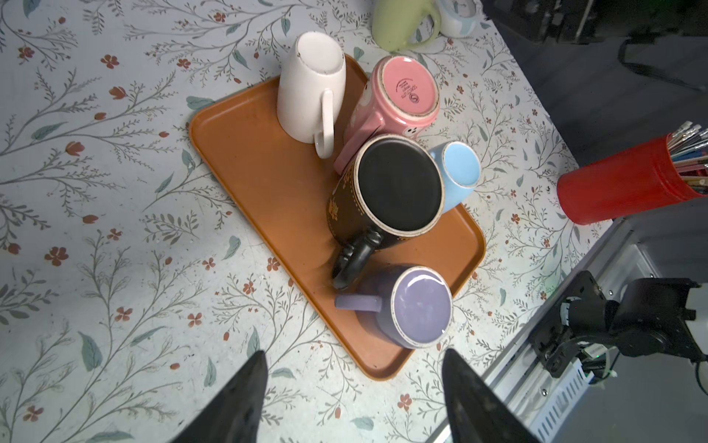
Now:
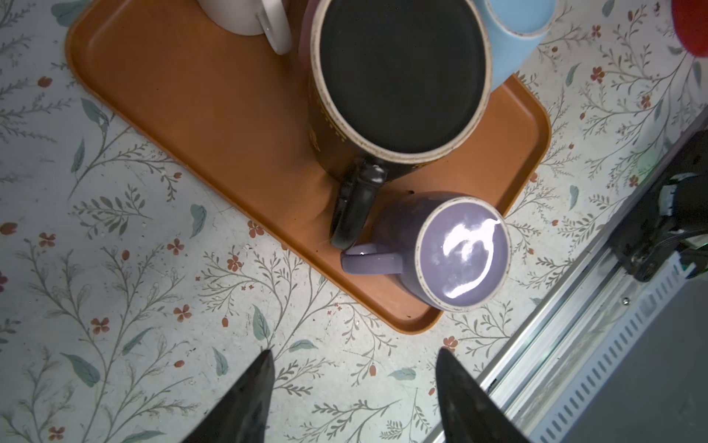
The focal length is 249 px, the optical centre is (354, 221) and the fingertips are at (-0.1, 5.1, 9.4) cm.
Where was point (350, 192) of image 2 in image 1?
[353, 248]
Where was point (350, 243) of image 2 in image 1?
[346, 284]
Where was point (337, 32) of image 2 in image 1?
[368, 161]
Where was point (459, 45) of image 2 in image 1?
[428, 181]
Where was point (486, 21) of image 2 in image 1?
[443, 173]
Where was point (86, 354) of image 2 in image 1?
[99, 338]
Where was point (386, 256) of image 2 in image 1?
[369, 298]
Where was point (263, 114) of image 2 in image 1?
[299, 189]
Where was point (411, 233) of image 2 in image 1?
[388, 285]
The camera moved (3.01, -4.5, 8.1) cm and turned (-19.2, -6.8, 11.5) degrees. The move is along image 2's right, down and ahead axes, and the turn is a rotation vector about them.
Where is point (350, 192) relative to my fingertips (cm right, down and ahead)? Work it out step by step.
Match in image 1: (353, 248)
Lens distortion: small, but non-square pixels can throw off triangulation
Depth ≈ 15.5 cm
Right of the camera = (x − centre x) × depth / focal length = (350 − 354) × 15.5 / 249 = -0.2 cm
Down from the camera = (y − centre y) × depth / focal length = (192 − 221) × 15.5 / 249 = -1.8 cm
Offset = (right, down, depth) − fingertips = (-0.2, -1.8, 15.5) − (-0.1, 5.1, 9.4) = (-0.1, -6.9, 6.1) cm
Between the fingers? no
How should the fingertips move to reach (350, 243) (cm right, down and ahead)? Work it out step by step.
Match in image 1: (346, 284)
Lens distortion: small, but non-square pixels can throw off triangulation
Depth ≈ 17.5 cm
Right of the camera = (x − centre x) × depth / focal length = (350 − 354) × 17.5 / 249 = -0.3 cm
Down from the camera = (y − centre y) × depth / focal length = (243 − 221) × 17.5 / 249 = 1.5 cm
Offset = (right, down, depth) − fingertips = (-0.3, 1.5, 17.5) − (-0.1, 5.1, 9.4) = (-0.2, -3.6, 8.1) cm
Between the fingers? no
